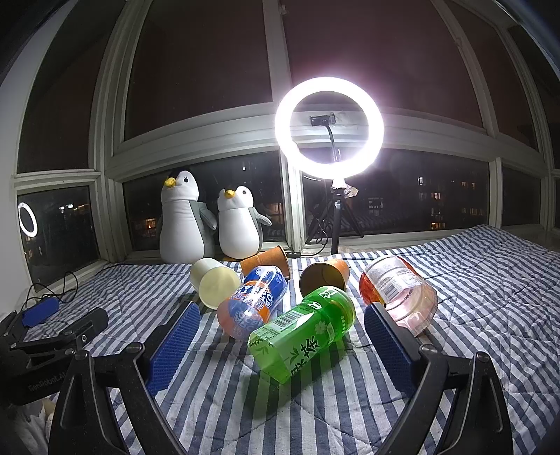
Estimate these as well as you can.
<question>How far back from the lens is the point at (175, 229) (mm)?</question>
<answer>561mm</answer>
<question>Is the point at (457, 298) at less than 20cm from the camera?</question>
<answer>nope</answer>
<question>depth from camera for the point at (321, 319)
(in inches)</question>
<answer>8.3in</answer>
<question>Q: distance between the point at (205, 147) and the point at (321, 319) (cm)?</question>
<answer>58.3cm</answer>
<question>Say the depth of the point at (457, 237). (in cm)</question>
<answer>47.0cm</answer>
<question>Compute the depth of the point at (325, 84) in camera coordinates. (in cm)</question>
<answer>38.5cm</answer>
